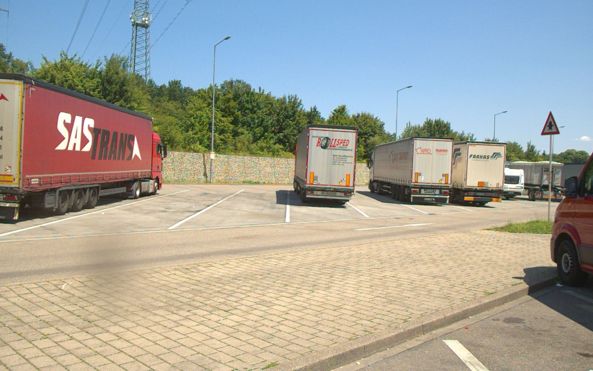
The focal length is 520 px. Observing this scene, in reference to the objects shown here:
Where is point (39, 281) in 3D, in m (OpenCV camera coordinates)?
(-3.24, 1.16, 6.61)

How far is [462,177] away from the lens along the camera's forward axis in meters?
33.5

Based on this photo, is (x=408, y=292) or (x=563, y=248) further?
(x=563, y=248)

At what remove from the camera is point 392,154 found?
3810 centimetres

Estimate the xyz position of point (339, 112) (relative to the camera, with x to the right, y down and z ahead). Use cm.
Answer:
(581, -940, 7031)

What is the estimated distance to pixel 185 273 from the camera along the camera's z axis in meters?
7.52

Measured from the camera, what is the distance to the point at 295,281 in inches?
282

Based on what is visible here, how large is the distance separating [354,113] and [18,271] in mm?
67812

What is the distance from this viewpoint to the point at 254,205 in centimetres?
2546

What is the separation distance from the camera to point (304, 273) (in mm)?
7821

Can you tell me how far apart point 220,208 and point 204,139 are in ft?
95.6

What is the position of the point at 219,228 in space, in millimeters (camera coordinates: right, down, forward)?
(-2384, 1264, 16208)

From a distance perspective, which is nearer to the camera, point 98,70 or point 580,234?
point 580,234

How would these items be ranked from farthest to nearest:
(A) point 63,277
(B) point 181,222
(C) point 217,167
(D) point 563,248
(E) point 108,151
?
(C) point 217,167 → (E) point 108,151 → (B) point 181,222 → (D) point 563,248 → (A) point 63,277

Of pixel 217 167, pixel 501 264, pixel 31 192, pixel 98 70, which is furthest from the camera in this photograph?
pixel 217 167

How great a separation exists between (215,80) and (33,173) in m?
33.8

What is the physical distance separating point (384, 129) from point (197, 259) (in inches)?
2648

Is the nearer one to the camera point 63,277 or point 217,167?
point 63,277

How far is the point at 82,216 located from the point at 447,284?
45.8 ft

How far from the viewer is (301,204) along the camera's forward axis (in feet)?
90.1

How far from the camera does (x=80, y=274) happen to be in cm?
786

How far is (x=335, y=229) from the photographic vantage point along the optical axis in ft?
52.6

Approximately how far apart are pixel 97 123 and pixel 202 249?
37.4 ft
